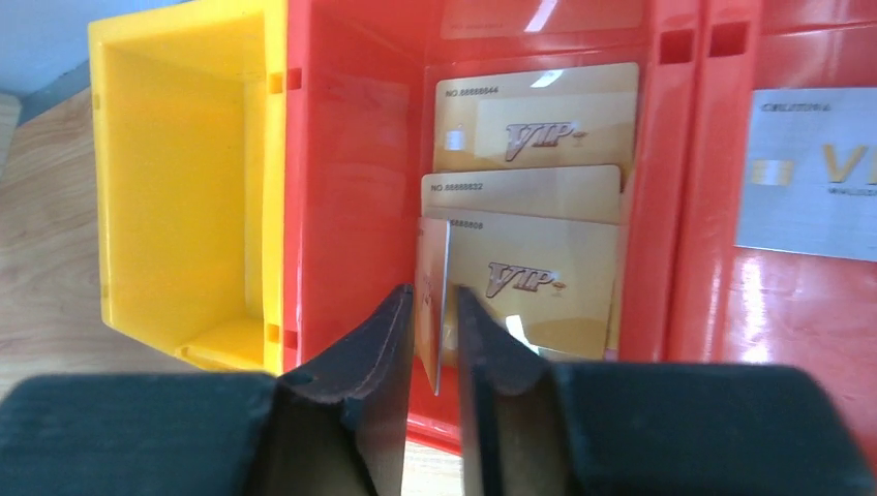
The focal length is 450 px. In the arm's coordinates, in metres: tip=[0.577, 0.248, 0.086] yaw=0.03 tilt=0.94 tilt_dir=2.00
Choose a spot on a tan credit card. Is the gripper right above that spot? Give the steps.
Tan credit card: pixel (574, 193)
Going straight down, the gripper lands at: (480, 281)
Gap right in the image ≈ 0.040 m
Gap up in the image ≈ 0.037 m
Image right, in the arm's axes = (cos(yaw), sin(yaw)) = (cos(0.03), sin(0.03)) = (1.000, 0.030)
Image up, in the arm's axes = (-sin(yaw), cos(yaw)) = (-0.030, 1.000)
Move = gap right × image right + gap up × image up = 0.040 × (1.000, 0.030) + 0.037 × (-0.030, 1.000) = (0.039, 0.038) m
Target = tip + move = (0.577, 0.248) + (0.039, 0.038) = (0.616, 0.286) m
Distance to move = √(0.039² + 0.038²) = 0.054 m
Lined up (within 0.02 m)? 0.054 ≥ 0.02, so no
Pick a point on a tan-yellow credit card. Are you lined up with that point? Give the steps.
Tan-yellow credit card: pixel (540, 118)
Going straight down, the gripper lands at: (480, 281)
Gap right in the image ≈ 0.026 m
Gap up in the image ≈ 0.069 m
Image right, in the arm's axes = (cos(yaw), sin(yaw)) = (cos(0.03), sin(0.03)) = (1.000, 0.030)
Image up, in the arm's axes = (-sin(yaw), cos(yaw)) = (-0.030, 1.000)
Move = gap right × image right + gap up × image up = 0.026 × (1.000, 0.030) + 0.069 × (-0.030, 1.000) = (0.024, 0.070) m
Target = tip + move = (0.577, 0.248) + (0.024, 0.070) = (0.601, 0.318) m
Distance to move = √(0.024² + 0.070²) = 0.074 m
Lined up (within 0.02 m)? 0.074 ≥ 0.02, so no
